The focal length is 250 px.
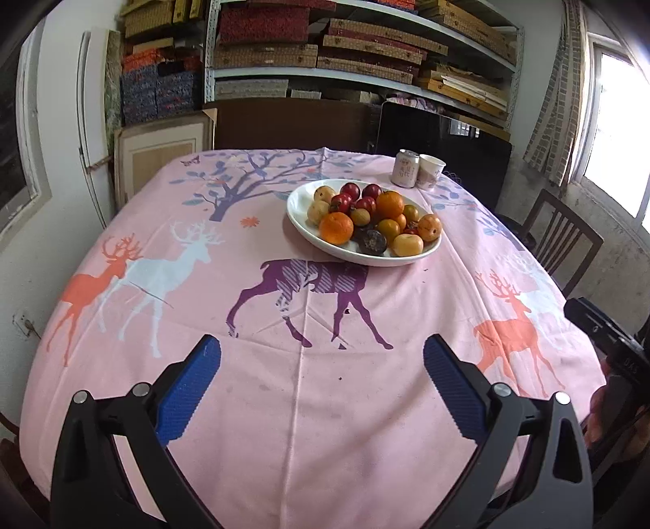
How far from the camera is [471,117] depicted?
1.194 meters

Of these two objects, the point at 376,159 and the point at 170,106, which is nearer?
the point at 376,159

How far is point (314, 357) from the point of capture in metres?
0.232

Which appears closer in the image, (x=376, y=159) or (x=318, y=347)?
(x=318, y=347)

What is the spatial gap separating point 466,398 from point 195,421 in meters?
0.202

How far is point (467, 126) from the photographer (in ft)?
3.635

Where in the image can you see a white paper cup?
(431, 172)

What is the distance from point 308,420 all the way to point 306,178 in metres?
0.511

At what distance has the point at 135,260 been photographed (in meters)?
0.289

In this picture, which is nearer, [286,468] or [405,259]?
[286,468]

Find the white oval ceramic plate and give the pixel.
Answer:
(303,228)

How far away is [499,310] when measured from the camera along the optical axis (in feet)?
0.964

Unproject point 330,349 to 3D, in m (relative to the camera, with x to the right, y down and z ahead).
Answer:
(0.009, 0.081, 0.241)

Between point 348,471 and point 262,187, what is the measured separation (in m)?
0.497

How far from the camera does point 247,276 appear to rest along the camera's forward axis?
30.6 centimetres

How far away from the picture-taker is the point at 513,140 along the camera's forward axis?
118.5 centimetres

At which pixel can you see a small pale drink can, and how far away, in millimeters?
(405, 168), 563 millimeters

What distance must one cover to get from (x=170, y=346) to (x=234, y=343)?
0.070 m

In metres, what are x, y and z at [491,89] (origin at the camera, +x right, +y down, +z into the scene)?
(1.102, -1.153, 1.014)

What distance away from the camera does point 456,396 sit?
7.4 centimetres
